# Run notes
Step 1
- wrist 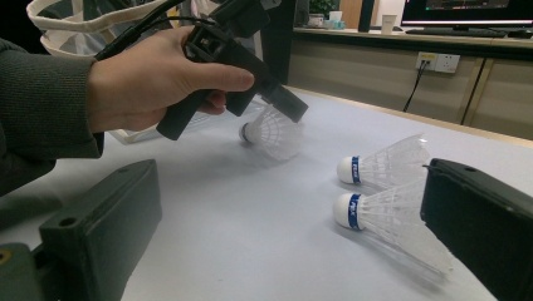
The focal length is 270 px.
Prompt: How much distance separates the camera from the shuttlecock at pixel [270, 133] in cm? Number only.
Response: 32.1

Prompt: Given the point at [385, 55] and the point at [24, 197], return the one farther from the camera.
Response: point at [385, 55]

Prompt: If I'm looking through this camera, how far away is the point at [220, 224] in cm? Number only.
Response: 21.0

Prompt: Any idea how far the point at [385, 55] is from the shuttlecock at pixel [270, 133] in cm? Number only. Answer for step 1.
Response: 131.0

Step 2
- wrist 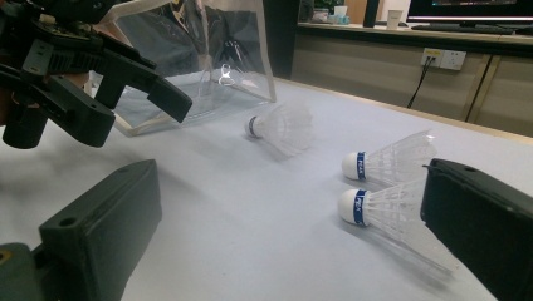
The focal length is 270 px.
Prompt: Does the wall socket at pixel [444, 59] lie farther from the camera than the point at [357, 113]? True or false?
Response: True.

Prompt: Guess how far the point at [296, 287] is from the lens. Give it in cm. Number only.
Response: 15.7

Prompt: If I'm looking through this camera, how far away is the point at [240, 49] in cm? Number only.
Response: 41.6

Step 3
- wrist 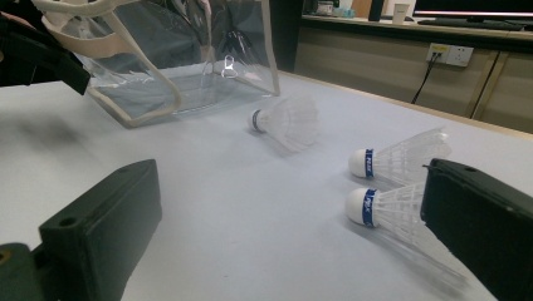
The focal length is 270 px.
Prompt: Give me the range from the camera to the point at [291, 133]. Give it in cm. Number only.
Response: 31.6

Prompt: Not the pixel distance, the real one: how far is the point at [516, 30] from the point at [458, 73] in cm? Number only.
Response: 23.5

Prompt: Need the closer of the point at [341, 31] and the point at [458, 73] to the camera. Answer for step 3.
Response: point at [458, 73]

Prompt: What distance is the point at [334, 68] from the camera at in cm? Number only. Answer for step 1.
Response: 160.0

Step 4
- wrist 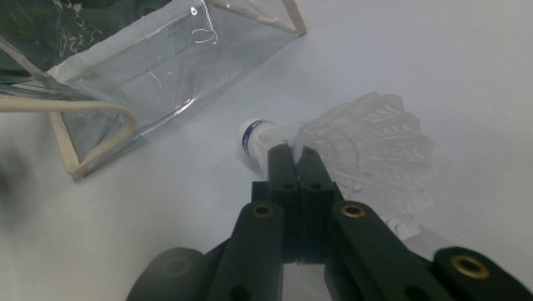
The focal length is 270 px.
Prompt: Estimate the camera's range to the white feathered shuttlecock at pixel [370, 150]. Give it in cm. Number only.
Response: 13.7

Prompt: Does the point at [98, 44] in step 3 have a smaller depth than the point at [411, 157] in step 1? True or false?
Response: False.

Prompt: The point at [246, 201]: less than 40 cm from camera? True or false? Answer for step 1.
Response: True.

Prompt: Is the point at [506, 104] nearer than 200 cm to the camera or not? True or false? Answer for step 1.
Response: True.

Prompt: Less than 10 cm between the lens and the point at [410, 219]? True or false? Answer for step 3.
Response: False.

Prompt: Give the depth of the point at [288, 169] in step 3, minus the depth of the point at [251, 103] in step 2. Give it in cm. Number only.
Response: -20.2

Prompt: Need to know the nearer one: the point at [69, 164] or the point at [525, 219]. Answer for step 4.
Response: point at [525, 219]

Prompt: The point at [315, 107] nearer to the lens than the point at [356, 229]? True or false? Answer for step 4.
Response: False.

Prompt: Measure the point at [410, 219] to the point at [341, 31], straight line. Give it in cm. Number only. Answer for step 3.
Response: 155.7

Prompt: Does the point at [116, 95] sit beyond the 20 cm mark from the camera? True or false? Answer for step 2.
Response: True.

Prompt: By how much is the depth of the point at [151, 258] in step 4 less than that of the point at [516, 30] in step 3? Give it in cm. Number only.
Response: 94.7

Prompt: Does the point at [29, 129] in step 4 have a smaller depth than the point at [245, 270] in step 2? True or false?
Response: False.

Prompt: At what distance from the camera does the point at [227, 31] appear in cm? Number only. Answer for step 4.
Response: 31.4

